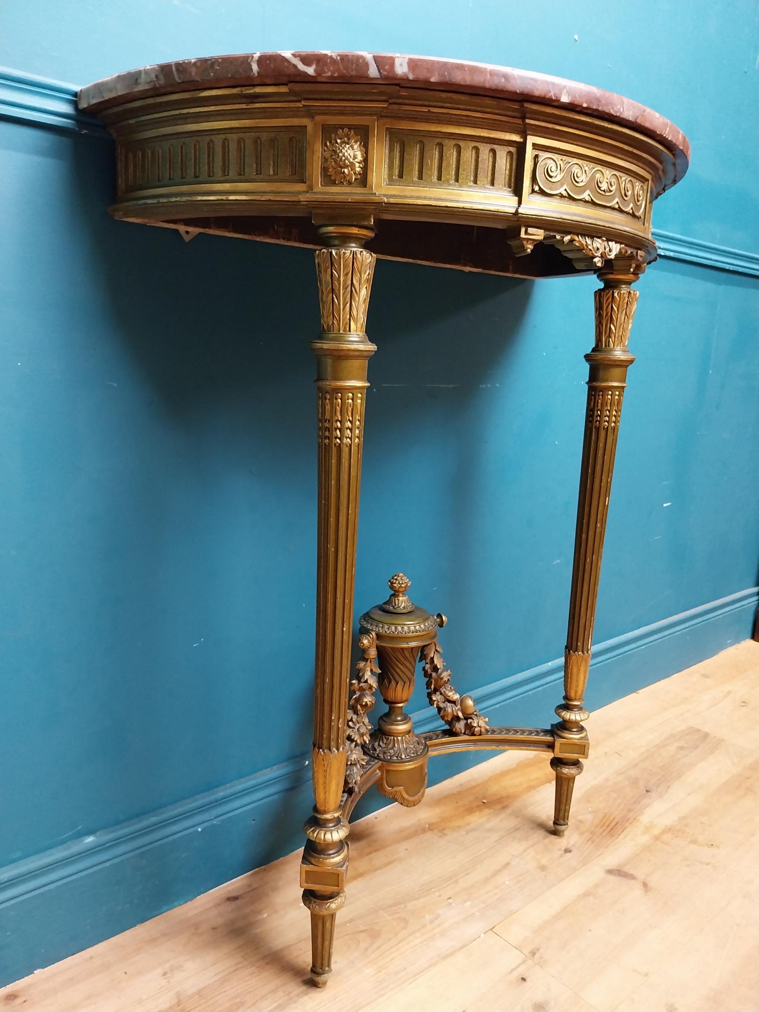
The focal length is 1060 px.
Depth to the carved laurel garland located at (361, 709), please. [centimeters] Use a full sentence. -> Relative to the camera, the carved laurel garland located at (361, 709) sits at a depth of 137.2 centimeters.
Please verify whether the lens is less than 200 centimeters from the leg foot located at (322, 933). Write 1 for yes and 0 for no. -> 1
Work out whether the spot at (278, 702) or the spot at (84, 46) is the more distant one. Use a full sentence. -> Of the two, the spot at (278, 702) and the spot at (84, 46), the farther is the spot at (278, 702).
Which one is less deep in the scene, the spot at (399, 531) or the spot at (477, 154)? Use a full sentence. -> In this photo, of the spot at (399, 531) and the spot at (477, 154), the one closer to the camera is the spot at (477, 154).
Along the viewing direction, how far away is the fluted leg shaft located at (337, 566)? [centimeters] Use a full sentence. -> The distance from the camera to the fluted leg shaft located at (337, 566) is 109.5 centimeters.
